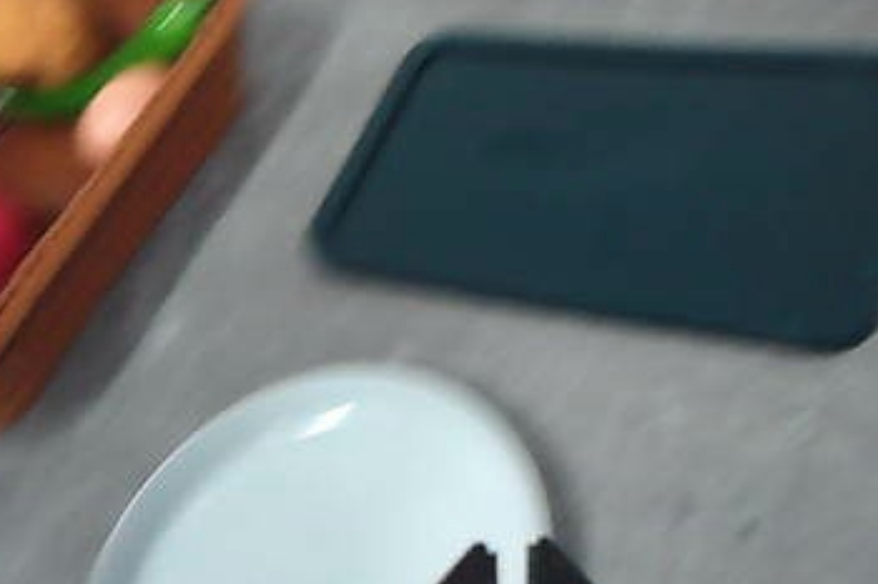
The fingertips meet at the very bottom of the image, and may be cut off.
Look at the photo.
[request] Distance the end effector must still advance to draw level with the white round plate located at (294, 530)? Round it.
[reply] 0.28 m
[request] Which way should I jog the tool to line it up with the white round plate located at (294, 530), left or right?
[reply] Left
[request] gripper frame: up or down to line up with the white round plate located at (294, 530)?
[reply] Down
